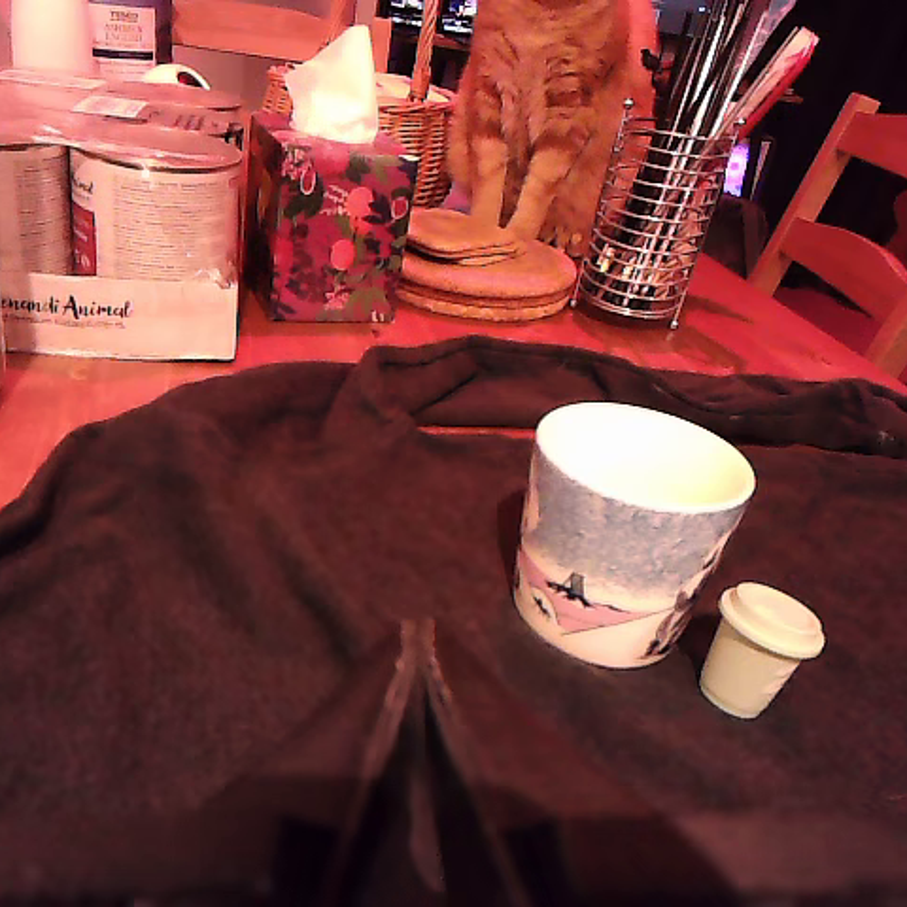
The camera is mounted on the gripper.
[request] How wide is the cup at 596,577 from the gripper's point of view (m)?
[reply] Close to 0.07 metres.
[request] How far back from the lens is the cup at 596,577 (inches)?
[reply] The cup at 596,577 sits about 11 inches away.
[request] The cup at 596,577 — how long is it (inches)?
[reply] Looks like 4 inches.
